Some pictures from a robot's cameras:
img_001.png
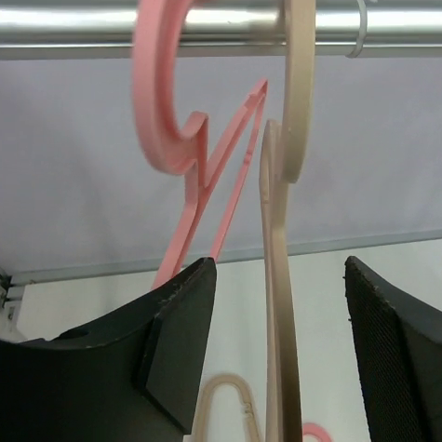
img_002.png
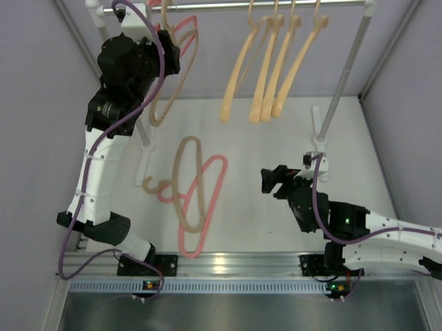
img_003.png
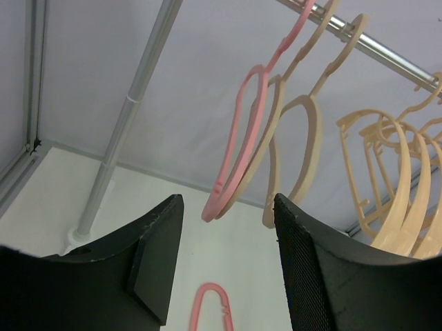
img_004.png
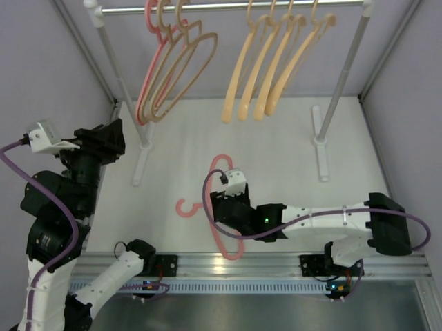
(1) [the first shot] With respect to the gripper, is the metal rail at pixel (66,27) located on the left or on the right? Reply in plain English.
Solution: To reach the metal rail at pixel (66,27), the hand has to go left.
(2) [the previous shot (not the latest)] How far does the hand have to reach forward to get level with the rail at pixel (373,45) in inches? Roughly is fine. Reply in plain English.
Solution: The approach-axis offset between the TCP and the rail at pixel (373,45) is 10 inches.
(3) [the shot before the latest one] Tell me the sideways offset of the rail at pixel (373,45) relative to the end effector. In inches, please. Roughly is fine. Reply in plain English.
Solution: With respect to the gripper tips, the lateral displacement of the rail at pixel (373,45) is 7 inches to the right.
